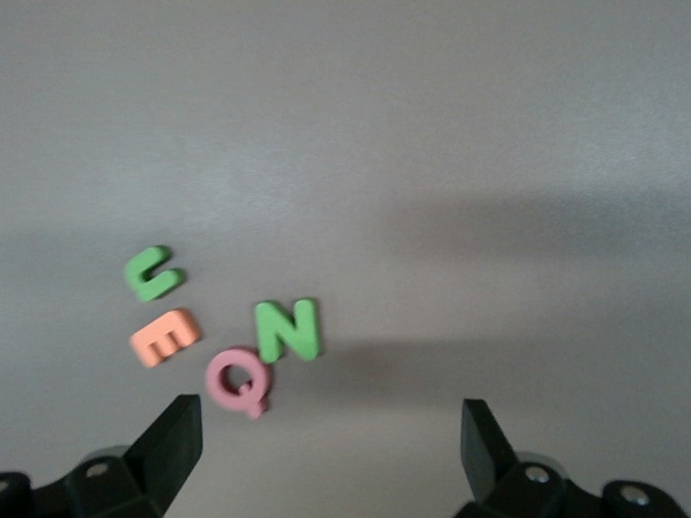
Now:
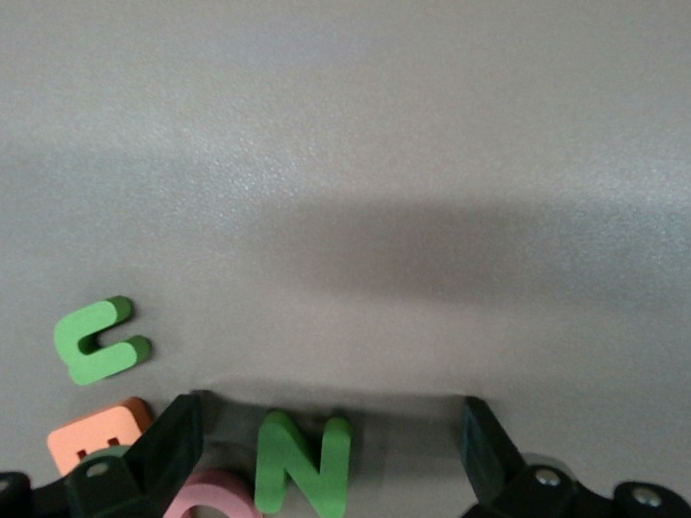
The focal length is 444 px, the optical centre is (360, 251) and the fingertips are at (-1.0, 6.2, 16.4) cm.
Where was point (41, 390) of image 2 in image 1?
[119, 308]
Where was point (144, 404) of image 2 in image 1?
[186, 310]
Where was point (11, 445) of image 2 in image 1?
[106, 346]
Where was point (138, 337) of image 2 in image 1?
[175, 269]
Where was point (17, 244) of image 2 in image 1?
[81, 212]
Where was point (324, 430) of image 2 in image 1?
[295, 305]
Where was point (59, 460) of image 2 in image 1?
[138, 350]
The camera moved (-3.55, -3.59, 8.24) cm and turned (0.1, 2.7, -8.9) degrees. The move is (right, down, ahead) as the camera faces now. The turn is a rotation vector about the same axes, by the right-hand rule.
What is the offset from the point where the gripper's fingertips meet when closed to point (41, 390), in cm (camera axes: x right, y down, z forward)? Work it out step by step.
In image 1: (119, 308)
Lens distortion: small
With the camera's turn undone = (119, 308) rotated by (-0.1, -2.7, 8.9) degrees = (85, 270)
Shift in y = 270 − 390 = -120 px
Pixels from centre = 270 − 251 = 19 px
Depth = (focal length × move down − pixels from centre × move ahead) / shift = (444 × (-3.59) − 19 × 8.24) / (-120) = (-1593.96 − 156.56) / (-120) = -1750.52 / (-120) = 14.6 cm
Right of the camera = (x − centre x) × depth / focal length = (41 − 360) × 14.6 / 444 = -10.5 cm
Down from the camera = (y − centre y) × depth / focal length = (390 − 251) × 14.6 / 444 = 4.6 cm
Offset = (right, down, depth) − fingertips = (-10.5, 4.6, 14.6) − (-1.0, 6.2, 16.4) = (-9.5, -1.6, -1.8) cm
Would the fingertips close on that exact spot? no
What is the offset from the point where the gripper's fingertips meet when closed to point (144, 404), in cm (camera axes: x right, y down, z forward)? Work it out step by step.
In image 1: (186, 310)
Lens distortion: small
With the camera's turn undone = (186, 310) rotated by (-0.1, -2.7, 8.9) degrees = (154, 282)
Shift in y = 282 − 404 = -122 px
Pixels from centre = 282 − 251 = 31 px
Depth = (focal length × move down − pixels from centre × move ahead) / shift = (444 × (-3.59) − 31 × 8.24) / (-122) = (-1593.96 − 255.44) / (-122) = -1849.4 / (-122) = 15.2 cm
Right of the camera = (x − centre x) × depth / focal length = (144 − 360) × 15.2 / 444 = -7.4 cm
Down from the camera = (y − centre y) × depth / focal length = (404 − 251) × 15.2 / 444 = 5.2 cm
Offset = (right, down, depth) − fingertips = (-7.4, 5.2, 15.2) − (-1.0, 6.2, 16.4) = (-6.4, -1.0, -1.2) cm
Would the fingertips close on that exact spot? no
